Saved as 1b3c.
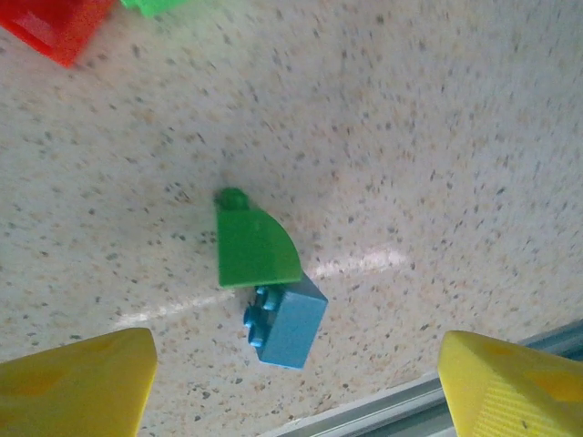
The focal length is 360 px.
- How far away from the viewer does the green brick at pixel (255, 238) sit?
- Roughly 12.7 cm.
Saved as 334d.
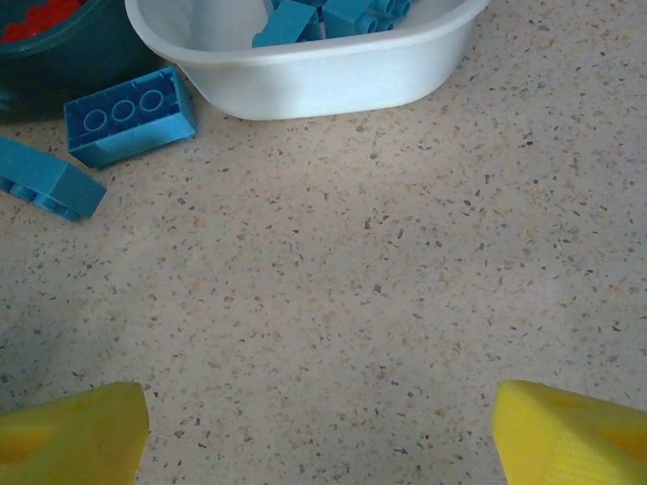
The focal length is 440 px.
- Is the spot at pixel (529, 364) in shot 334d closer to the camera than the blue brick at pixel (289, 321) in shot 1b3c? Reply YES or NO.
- NO.
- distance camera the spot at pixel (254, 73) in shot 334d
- Roughly 18.1 cm.
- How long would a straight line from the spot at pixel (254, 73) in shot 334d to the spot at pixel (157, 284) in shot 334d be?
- Roughly 11.2 cm.
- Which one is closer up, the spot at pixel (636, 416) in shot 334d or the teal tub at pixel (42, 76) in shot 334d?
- The spot at pixel (636, 416) in shot 334d.
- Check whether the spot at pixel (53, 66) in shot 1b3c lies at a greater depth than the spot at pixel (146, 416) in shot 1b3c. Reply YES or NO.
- NO.
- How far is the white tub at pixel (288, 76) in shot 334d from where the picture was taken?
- Roughly 18.5 cm.
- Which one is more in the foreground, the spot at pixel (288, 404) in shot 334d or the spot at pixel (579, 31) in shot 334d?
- The spot at pixel (288, 404) in shot 334d.
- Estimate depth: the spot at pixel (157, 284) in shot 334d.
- Roughly 21.5 cm.
